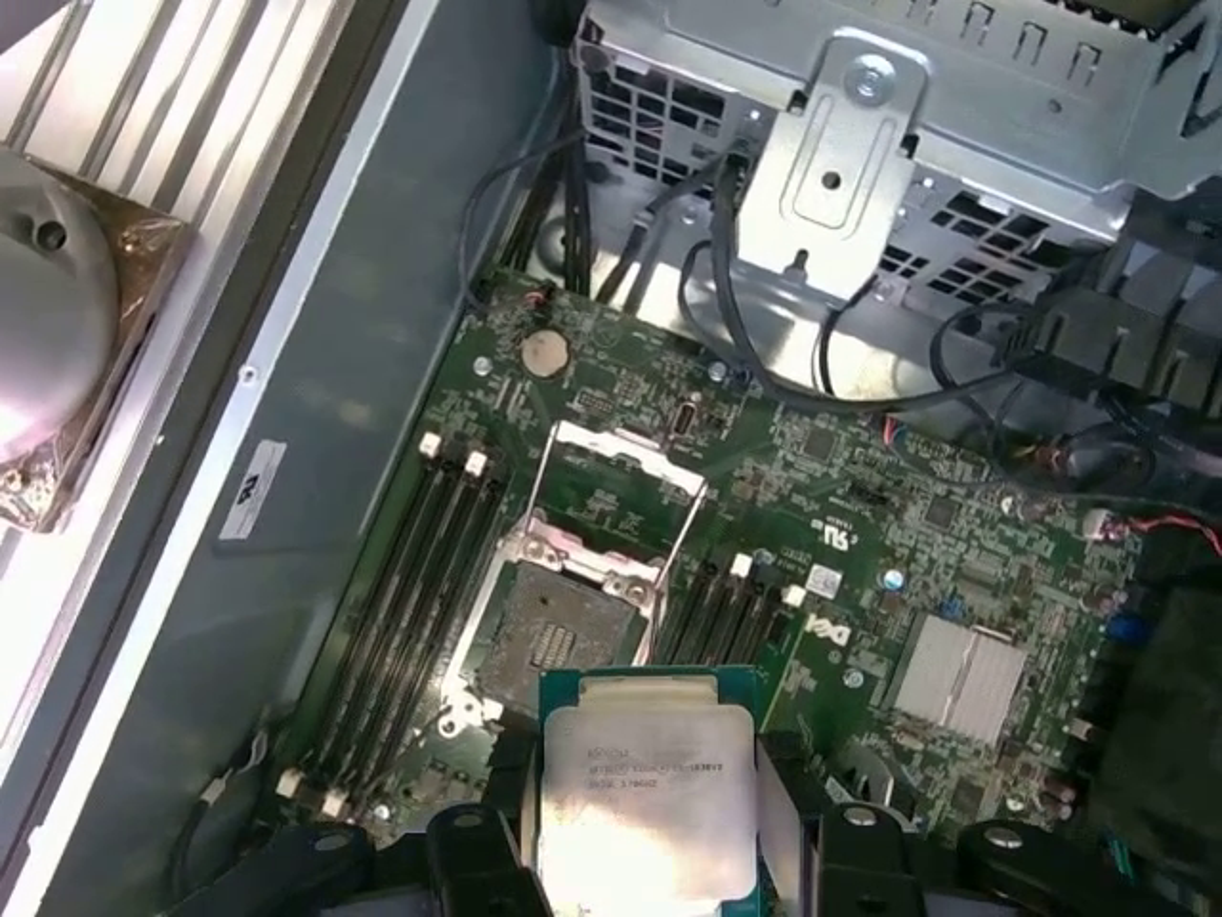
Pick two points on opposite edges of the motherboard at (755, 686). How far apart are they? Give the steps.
Actual span ~ 30.9 cm
Opposite edges: (371, 531), (1072, 814)
Span in pixels = sqrt((1072 - 371)**2 + (814 - 531)**2) = 756 px
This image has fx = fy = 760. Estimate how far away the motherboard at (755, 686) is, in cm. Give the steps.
Depth = focal length * actual span / span in pixels = 760 * 30.9 / 756 = 31.1 cm
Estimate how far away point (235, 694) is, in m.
0.26
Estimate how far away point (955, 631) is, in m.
0.31
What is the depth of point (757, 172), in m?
0.25
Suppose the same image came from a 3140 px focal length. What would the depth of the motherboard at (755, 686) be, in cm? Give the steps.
Depth = focal length * actual span / span in pixels = 3140 * 30.9 / 756 = 128.3 cm
